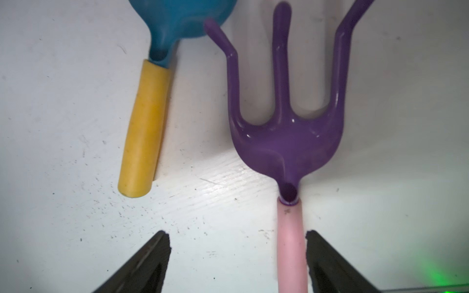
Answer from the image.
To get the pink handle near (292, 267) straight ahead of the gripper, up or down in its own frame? Down
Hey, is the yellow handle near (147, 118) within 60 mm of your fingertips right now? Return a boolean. False
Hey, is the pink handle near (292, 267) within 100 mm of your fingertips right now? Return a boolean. True
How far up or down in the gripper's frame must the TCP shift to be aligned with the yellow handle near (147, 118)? Up by 53 mm
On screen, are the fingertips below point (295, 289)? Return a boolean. False
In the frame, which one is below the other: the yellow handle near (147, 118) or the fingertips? The fingertips
